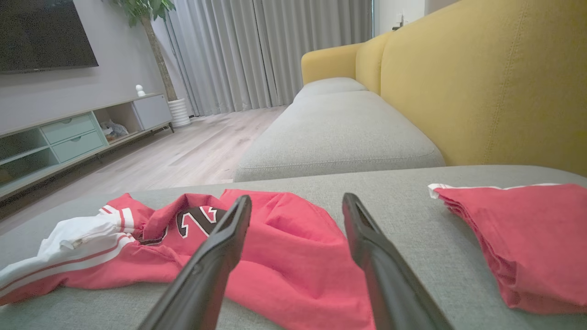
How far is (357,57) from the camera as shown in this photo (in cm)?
226.1

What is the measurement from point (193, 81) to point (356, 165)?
3.876 m

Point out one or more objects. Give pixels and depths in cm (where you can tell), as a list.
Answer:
- low cabinet [69, 133]: 173.5 cm
- television [46, 31]

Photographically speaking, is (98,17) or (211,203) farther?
(98,17)

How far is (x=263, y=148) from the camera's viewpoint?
668 millimetres

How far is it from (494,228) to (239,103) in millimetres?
3892

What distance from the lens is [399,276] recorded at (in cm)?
6.6

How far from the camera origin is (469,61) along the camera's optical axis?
494 mm

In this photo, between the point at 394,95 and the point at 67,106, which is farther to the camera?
the point at 67,106

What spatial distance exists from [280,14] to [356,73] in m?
1.605

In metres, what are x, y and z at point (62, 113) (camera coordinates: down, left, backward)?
(-0.629, 2.081, -1.940)

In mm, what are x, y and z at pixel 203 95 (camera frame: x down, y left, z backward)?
(-1453, 1478, -3685)

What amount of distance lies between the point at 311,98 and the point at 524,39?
1020 millimetres

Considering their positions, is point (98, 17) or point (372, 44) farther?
point (98, 17)

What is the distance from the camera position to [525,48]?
384 millimetres

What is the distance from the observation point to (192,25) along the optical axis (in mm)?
3228

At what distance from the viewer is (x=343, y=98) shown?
1172 millimetres

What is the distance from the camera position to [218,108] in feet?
12.338
